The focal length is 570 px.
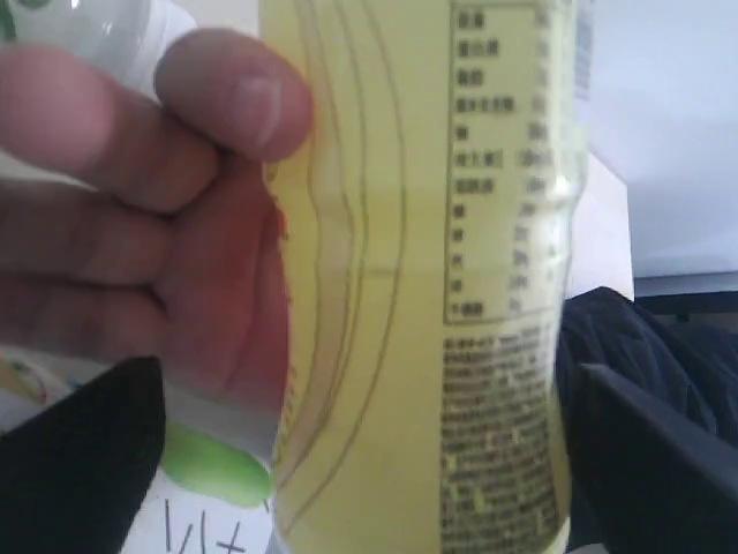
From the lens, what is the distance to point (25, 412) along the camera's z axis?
0.115m

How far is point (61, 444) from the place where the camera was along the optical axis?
0.083m

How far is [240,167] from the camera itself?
0.107m

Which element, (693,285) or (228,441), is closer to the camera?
(228,441)

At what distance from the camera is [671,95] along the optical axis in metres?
0.479

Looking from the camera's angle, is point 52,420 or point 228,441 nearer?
point 52,420

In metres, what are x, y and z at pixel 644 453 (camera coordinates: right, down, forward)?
(0.045, 0.032, 0.092)

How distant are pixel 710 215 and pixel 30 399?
821 millimetres

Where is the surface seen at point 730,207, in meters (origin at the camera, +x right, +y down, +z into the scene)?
(0.455, -0.055, 0.718)

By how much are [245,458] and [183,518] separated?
2.8 cm

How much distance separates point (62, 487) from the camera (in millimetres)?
84

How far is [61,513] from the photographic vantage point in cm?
8.3

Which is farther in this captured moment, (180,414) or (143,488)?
(180,414)

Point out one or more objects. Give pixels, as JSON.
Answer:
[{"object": "yellow bottle", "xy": [460, 289]}]

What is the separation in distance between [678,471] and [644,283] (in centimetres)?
114.1

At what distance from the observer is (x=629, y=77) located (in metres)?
0.456

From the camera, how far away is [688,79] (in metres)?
0.453
